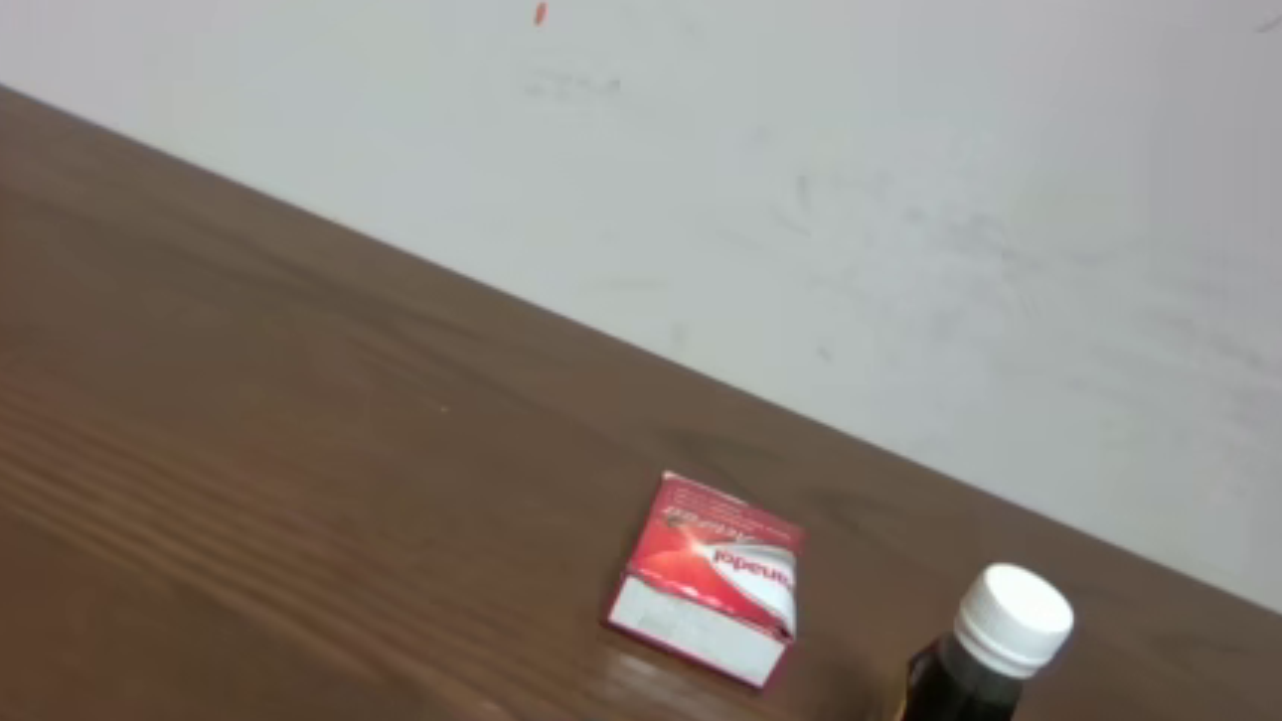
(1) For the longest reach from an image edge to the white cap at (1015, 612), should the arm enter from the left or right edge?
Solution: Left
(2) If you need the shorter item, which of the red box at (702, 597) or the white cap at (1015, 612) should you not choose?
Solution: The red box
